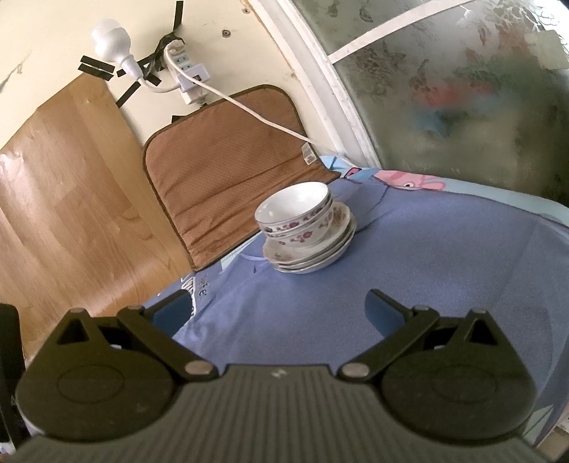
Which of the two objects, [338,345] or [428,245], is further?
[428,245]

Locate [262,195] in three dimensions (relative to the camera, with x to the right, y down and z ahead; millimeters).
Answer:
(-30, -76, 599)

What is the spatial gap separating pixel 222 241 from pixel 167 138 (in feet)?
0.846

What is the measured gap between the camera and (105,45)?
34.2 cm

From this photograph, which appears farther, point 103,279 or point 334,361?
point 103,279

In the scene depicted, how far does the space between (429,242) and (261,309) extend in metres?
0.194

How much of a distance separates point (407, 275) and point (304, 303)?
0.106 metres

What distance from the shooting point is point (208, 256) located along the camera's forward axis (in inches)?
21.26

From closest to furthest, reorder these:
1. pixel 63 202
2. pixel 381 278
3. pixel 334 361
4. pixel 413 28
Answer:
pixel 334 361 < pixel 381 278 < pixel 413 28 < pixel 63 202

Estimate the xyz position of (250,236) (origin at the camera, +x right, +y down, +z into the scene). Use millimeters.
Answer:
(-49, 14, 510)

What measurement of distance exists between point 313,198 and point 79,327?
0.895 feet

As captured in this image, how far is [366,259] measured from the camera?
26.5cm

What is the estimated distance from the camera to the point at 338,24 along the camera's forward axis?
419 millimetres

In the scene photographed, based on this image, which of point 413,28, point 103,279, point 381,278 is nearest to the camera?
point 381,278

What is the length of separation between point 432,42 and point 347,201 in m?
0.309

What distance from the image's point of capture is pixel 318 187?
304 mm

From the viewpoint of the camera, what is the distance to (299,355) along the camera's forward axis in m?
0.209

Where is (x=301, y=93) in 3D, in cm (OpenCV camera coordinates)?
(6.5, -34.7, 61.0)

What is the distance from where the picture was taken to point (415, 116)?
0.441 meters

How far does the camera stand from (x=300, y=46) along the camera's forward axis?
53.4 centimetres

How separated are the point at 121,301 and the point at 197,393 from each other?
642 mm

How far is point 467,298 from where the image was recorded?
0.160 metres

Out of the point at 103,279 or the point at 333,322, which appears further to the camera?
the point at 103,279
